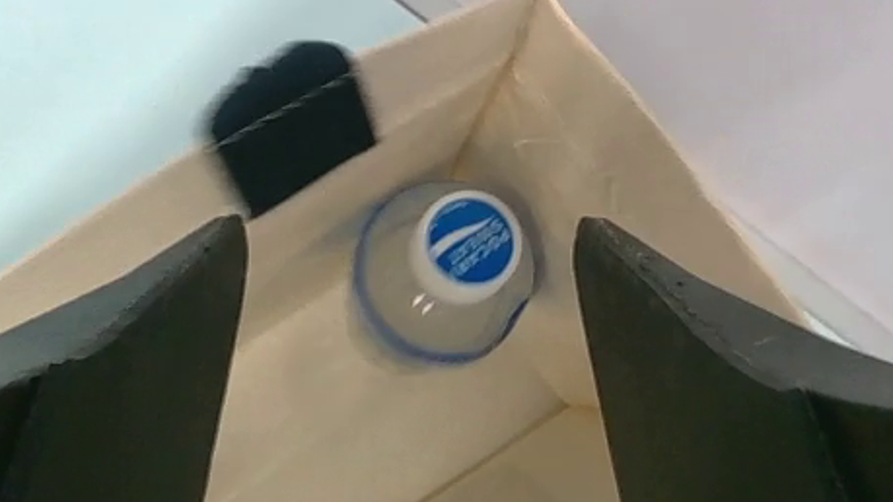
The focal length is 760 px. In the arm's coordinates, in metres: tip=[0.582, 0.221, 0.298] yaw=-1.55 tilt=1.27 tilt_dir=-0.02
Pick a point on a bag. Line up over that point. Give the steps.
Bag: at (374, 481)
Where the gripper would land: (350, 364)
Offset right in the picture ~ 0.013 m
Offset up in the picture ~ -0.057 m
Picture right, in the arm's axes = (cos(yaw), sin(yaw)) = (cos(-1.55), sin(-1.55)) = (0.021, -1.000)
Picture up, in the arm's axes = (-sin(yaw), cos(yaw)) = (1.000, 0.021)
Move = offset right * picture right + offset up * picture up = 0.013 * (0.021, -1.000) + (-0.057) * (1.000, 0.021) = (-0.057, -0.014) m
Target = tip + move = (0.582, 0.221) + (-0.057, -0.014) = (0.525, 0.207) m
Length of the move = sqrt((-0.057)**2 + (-0.014)**2) = 0.059 m
Already lined up (within 0.02 m)? 0.059 >= 0.02, so no
